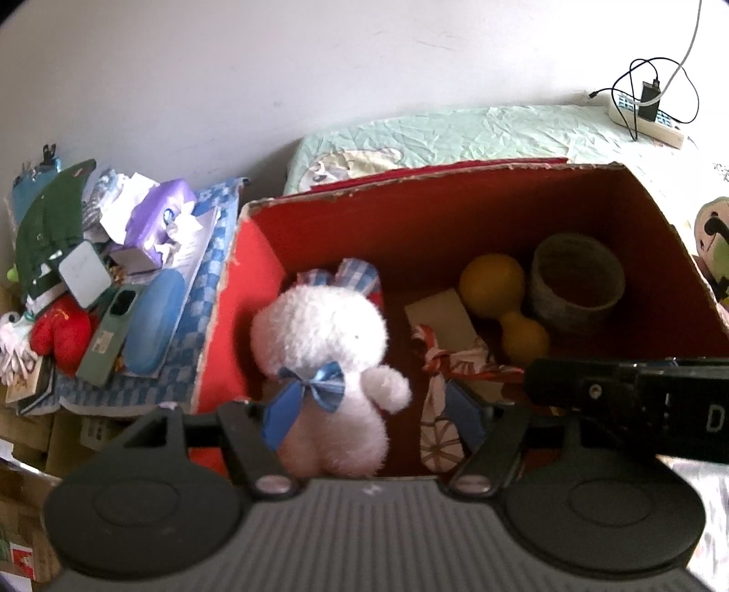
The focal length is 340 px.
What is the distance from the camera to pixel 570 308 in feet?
0.687

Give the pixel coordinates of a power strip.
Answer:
(647,123)

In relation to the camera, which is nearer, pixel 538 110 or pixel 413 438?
pixel 413 438

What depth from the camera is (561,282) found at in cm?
25.7

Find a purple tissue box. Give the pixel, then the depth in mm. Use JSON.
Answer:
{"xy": [155, 219], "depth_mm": 406}

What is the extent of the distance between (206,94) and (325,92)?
210 millimetres

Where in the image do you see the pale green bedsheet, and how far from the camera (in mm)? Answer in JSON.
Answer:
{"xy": [501, 132], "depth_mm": 446}

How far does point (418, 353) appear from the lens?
23.8 centimetres

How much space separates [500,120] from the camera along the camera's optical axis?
46.7 centimetres

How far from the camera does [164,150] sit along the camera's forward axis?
1.700ft

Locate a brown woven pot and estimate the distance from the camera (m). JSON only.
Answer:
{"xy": [577, 283], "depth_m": 0.253}

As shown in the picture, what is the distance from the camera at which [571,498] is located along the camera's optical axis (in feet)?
0.164

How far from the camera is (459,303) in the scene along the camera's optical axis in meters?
0.252

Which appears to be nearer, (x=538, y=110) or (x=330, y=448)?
(x=330, y=448)

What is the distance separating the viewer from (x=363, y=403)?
17.6 cm

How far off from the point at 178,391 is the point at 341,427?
0.236 meters

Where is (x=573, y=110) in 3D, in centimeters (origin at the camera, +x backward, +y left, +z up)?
(-46.2, -35.8, 34.8)

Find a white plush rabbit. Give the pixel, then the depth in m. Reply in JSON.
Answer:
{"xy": [328, 346], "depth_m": 0.172}

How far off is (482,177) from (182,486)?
0.221 metres

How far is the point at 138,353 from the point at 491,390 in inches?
14.07

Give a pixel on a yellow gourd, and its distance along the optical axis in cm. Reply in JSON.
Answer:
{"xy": [497, 292], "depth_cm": 23.8}

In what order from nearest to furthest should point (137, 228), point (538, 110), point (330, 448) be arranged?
point (330, 448) < point (137, 228) < point (538, 110)

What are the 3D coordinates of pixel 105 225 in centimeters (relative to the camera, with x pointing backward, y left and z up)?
(-36.6, 39.3, 11.2)
